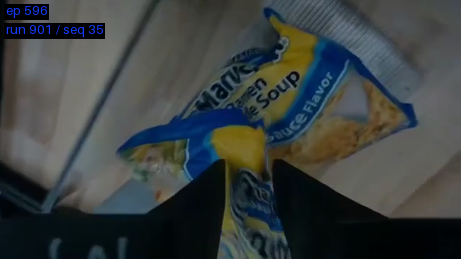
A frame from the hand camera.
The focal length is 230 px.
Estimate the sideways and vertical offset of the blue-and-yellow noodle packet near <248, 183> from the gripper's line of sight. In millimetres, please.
left 3 millimeters / down 2 millimeters
